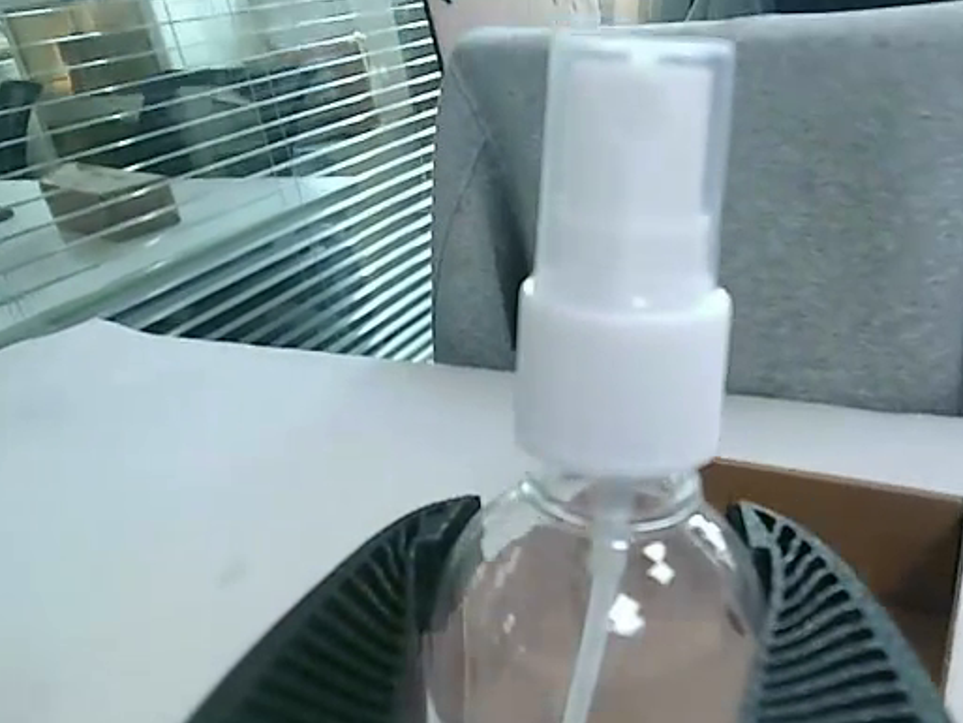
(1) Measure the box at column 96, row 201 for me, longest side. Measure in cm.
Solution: 13.0 centimeters.
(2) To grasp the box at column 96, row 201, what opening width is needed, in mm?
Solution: The box at column 96, row 201: about 68 millimeters.
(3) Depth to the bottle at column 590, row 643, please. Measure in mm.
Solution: 98 millimeters, roughly.
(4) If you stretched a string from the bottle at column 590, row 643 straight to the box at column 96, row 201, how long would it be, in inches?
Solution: My estimate is 36.3 inches.
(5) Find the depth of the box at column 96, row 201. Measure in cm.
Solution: 84.9 centimeters from the camera.
